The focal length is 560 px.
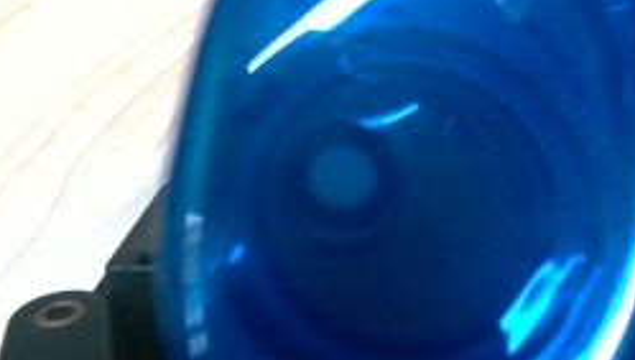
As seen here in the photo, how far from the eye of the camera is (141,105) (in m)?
0.22

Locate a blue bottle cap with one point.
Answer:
(416, 197)

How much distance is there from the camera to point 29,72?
221mm

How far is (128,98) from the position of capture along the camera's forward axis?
21.7cm

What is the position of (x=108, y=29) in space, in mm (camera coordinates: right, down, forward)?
(-85, -61, 225)

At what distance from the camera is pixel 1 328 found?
0.20 meters

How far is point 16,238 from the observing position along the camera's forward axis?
0.666 feet

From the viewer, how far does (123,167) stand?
210 mm

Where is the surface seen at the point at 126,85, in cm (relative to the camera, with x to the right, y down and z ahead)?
(-7.6, -3.7, 21.9)

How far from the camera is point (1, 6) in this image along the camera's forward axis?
228mm

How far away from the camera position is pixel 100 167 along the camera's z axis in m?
0.21
